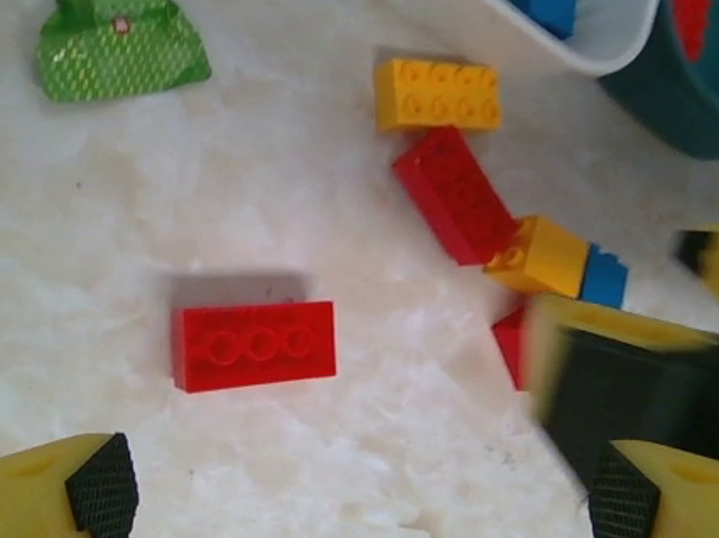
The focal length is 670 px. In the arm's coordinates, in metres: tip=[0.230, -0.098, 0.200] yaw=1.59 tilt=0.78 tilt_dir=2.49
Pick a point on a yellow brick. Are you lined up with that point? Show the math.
Yellow brick: at (436, 95)
Going straight down, the gripper lands at: (105, 372)
Error right in the image: about 0.143 m
Error up in the image: about 0.129 m
Image right, in the arm's axes = (cos(yaw), sin(yaw)) = (cos(1.59), sin(1.59)) = (-0.019, 1.000)
Image up, in the arm's axes = (-sin(yaw), cos(yaw)) = (-1.000, -0.019)
Move = error right * image right + error up * image up = 0.143 * (-0.019, 1.000) + 0.129 * (-1.000, -0.019) = (-0.132, 0.141) m
New position = tip + move = (0.230, -0.098) + (-0.132, 0.141) = (0.098, 0.043) m
Distance to move = sqrt((-0.132)^2 + 0.141^2) = 0.193 m
Lined up (within 0.02 m)? 0.193 >= 0.02, so no
